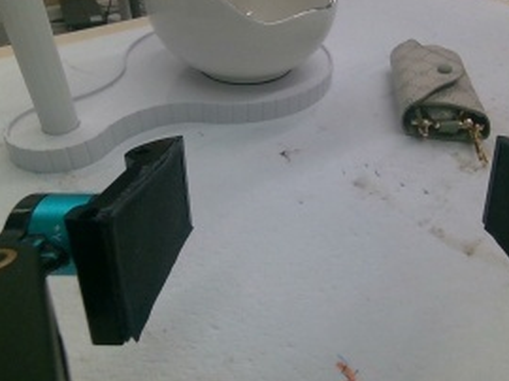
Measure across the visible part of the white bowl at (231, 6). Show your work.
Actual size ≈ 12.2 cm
Endpoints: (146, 6), (334, 6)
Size in pixels = 334 − 146 = 188 px
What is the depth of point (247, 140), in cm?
26.7
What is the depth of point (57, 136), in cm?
23.4
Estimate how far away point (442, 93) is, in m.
0.281
